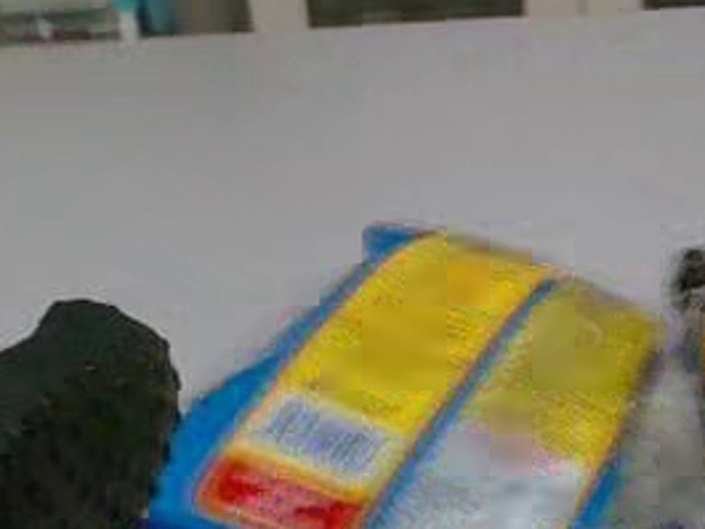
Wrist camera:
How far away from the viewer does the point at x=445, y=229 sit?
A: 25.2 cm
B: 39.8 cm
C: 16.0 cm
B
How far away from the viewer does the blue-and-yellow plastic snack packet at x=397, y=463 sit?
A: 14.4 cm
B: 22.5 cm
B
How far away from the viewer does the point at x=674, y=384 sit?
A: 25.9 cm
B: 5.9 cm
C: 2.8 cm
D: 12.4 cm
A
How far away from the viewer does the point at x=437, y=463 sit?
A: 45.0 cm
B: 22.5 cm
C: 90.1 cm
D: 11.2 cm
B
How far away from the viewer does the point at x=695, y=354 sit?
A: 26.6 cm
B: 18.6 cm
A
